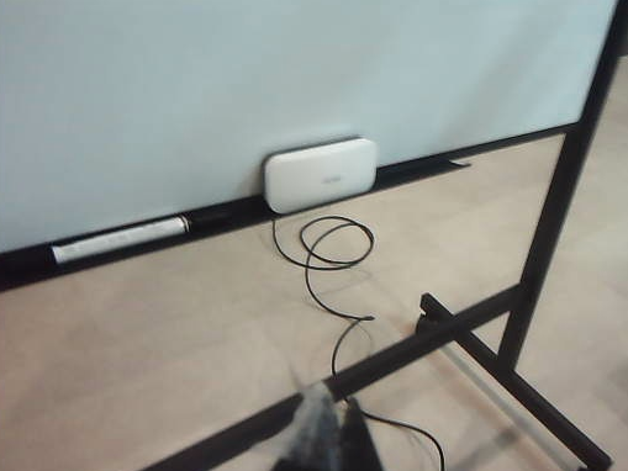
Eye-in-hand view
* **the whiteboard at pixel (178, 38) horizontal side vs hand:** left
